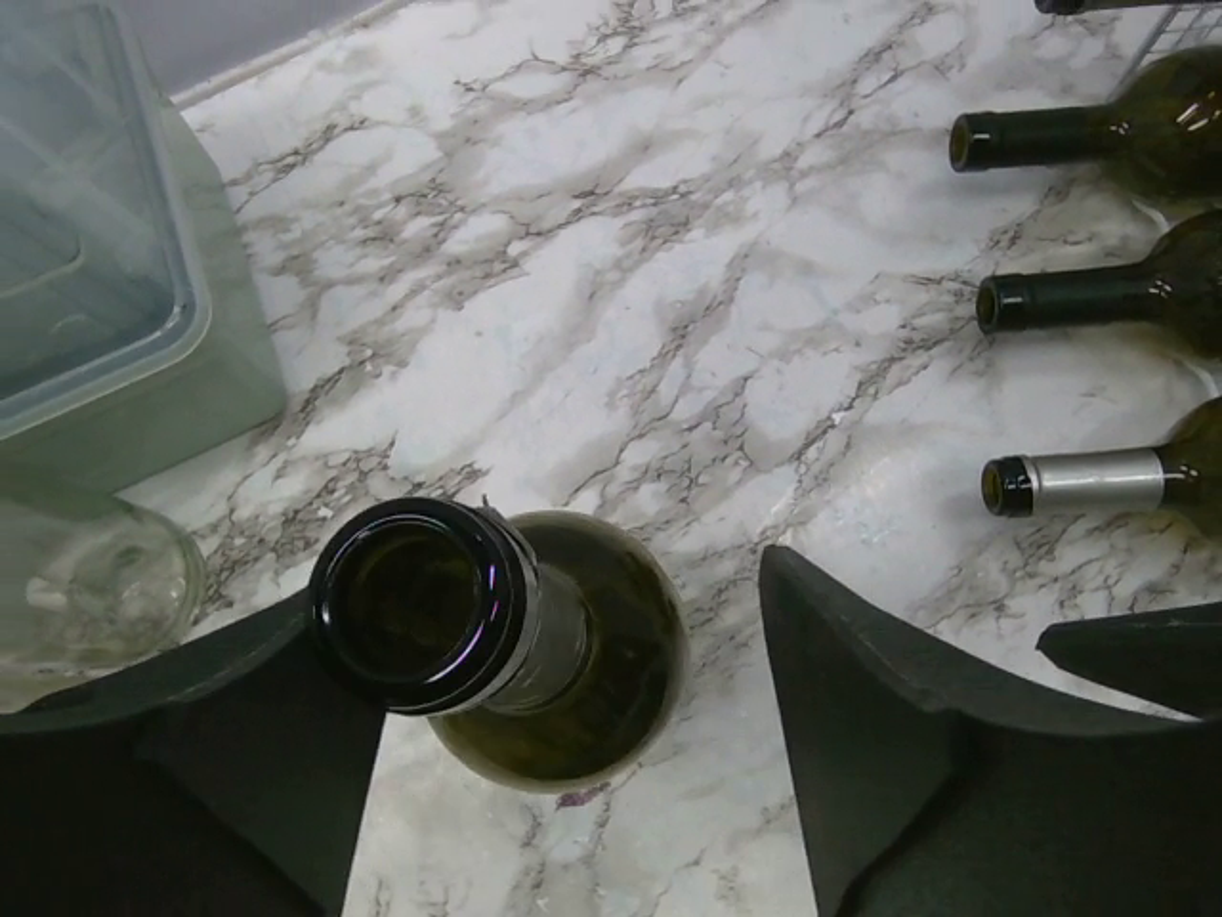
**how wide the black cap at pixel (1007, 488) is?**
22 millimeters

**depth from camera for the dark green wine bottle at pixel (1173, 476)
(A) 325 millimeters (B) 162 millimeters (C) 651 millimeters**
A

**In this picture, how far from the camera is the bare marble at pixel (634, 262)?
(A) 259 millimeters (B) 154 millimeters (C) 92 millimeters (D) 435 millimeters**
D

